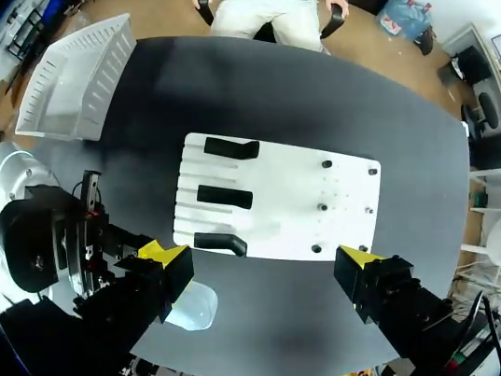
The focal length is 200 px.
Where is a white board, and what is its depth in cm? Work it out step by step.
Pixel: (285, 223)
Edge pixels: (268, 258), (285, 145)
Apparent size = √((285 - 268)² + (258 - 145)²) = 114 px
Real size ≈ 15.7 cm
Distance = focal length · real size / apparent size = 200 · 15.7 / 114 = 27.5 cm
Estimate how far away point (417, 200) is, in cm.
30.0
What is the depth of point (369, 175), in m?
0.281
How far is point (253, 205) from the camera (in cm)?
25.8
